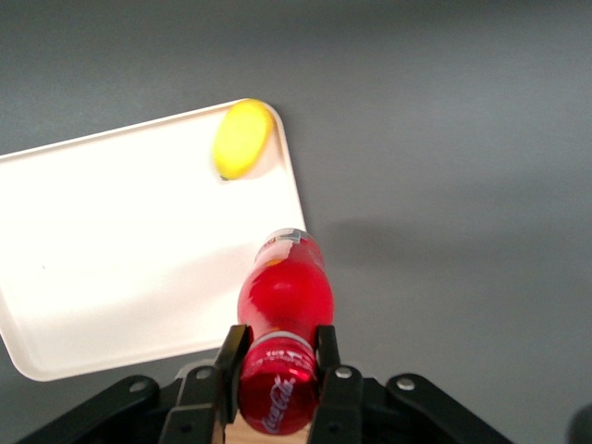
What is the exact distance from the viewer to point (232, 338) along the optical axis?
13.7 centimetres

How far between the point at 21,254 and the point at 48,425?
0.400m

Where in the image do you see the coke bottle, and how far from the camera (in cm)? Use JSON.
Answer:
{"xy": [283, 314], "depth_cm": 15.2}

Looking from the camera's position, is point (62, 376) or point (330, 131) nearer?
point (330, 131)

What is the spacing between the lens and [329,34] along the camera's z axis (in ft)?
1.184

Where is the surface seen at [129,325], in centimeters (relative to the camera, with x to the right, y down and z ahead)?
(-19.9, 12.0, 41.3)

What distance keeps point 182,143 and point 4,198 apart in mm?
208

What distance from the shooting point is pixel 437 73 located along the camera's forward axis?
0.369 meters

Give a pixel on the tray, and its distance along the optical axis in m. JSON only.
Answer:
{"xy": [111, 240], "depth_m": 0.396}

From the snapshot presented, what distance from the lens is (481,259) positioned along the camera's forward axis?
1.329 feet

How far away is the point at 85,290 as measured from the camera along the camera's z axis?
406 millimetres

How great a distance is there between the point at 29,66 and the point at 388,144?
1.253 feet

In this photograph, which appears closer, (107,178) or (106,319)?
(107,178)

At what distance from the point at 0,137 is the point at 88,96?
0.106 meters

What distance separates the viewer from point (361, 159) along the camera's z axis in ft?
1.257

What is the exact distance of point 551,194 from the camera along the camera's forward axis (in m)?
0.392

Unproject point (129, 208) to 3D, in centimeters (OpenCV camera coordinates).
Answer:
(-18.7, -1.5, 38.9)

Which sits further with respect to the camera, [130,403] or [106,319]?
[106,319]

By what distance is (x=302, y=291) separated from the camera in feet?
0.540
